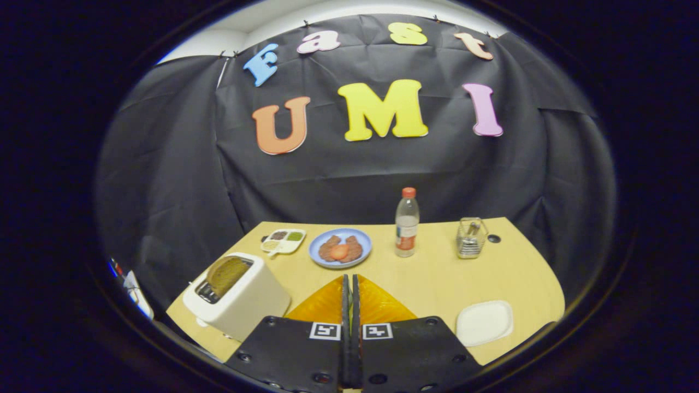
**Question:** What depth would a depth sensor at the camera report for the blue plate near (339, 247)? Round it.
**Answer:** 21 inches

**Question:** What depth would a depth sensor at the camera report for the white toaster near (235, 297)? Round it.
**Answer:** 8 inches

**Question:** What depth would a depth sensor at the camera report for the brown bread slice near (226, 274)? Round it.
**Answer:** 9 inches

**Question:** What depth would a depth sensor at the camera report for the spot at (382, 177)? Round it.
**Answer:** 30 inches

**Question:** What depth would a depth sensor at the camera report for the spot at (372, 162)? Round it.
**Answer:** 30 inches

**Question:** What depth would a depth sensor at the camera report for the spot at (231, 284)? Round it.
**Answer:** 9 inches

